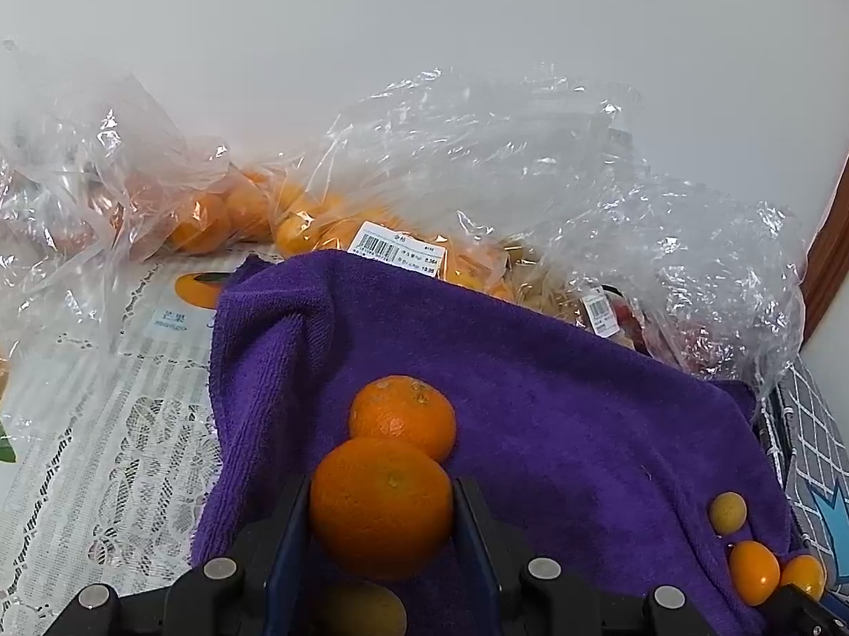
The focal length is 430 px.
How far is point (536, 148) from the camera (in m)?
0.29
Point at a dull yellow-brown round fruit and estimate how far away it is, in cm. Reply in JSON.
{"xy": [362, 620], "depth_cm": 10.4}
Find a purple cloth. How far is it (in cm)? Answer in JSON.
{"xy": [592, 446], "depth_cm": 21.8}
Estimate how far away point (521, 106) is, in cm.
25.9
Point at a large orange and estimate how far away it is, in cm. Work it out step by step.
Position in the image: (381, 509)
Endpoints: (309, 505), (451, 513)
Size in pixels = sqrt((451 - 309)^2 + (513 - 505)^2) = 142 px
Actual size ≈ 3.6 cm
Depth = focal length * actual size / size in pixels = 430 * 3.6 / 142 = 10.9 cm
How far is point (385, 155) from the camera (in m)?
0.28
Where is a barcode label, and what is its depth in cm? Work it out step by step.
Position in the image: (389, 246)
Endpoints: (356, 236), (442, 261)
Size in pixels = sqrt((442 - 356)^2 + (261 - 236)^2) = 90 px
Actual size ≈ 5.7 cm
Depth = focal length * actual size / size in pixels = 430 * 5.7 / 90 = 27.2 cm
